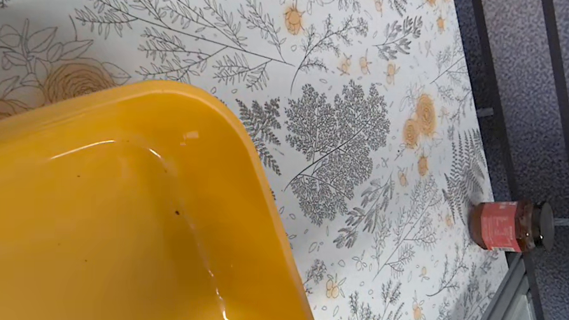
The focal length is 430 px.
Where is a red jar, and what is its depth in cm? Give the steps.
Position in the image: (509, 225)
Endpoints: (512, 202), (512, 252)
Size in the image = 252 - 202 = 50 px
Actual size ≈ 5.6 cm
Distance from the camera = focal length · actual size / size in the image = 430 · 5.6 / 50 = 48.2 cm
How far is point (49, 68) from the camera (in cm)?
21.3
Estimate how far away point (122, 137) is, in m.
0.232
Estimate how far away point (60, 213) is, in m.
0.210
